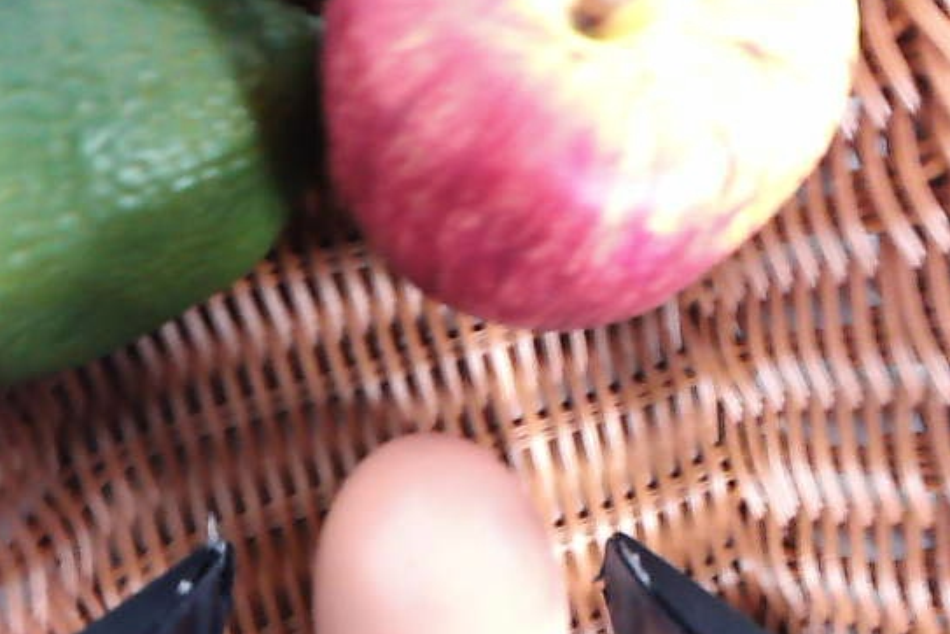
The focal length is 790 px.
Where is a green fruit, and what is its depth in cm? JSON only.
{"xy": [83, 133], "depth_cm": 10.2}
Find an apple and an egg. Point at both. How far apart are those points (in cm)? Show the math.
Apple: at (565, 130), depth ≈ 8.8 cm
Egg: at (441, 599), depth ≈ 12.3 cm
Difference across the image ≈ 6.3 cm
Depth difference = 12.3 - 8.8 = 3.5 cm
Total distance = √(difference across the image² + depth difference²) = √(6.3² + 3.5²) = 7.2 cm
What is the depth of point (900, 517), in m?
0.137
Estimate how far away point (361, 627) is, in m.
0.127
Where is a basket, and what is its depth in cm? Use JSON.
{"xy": [763, 428], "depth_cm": 15.6}
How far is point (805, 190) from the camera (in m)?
0.133
